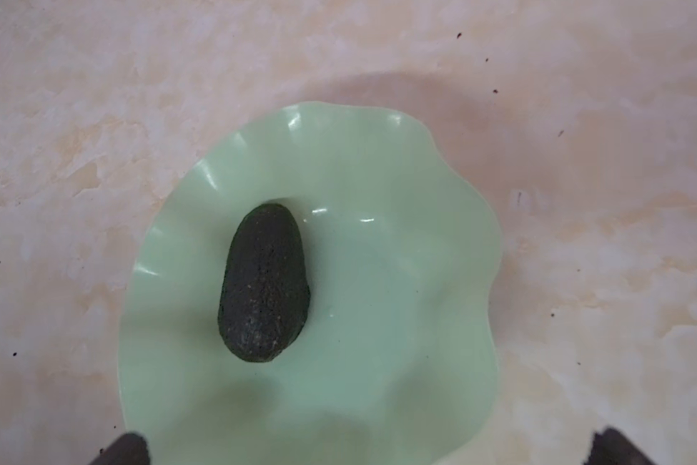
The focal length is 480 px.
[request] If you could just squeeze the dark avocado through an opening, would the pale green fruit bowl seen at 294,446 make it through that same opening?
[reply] no
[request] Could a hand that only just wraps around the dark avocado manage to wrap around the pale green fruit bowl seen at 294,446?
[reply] no
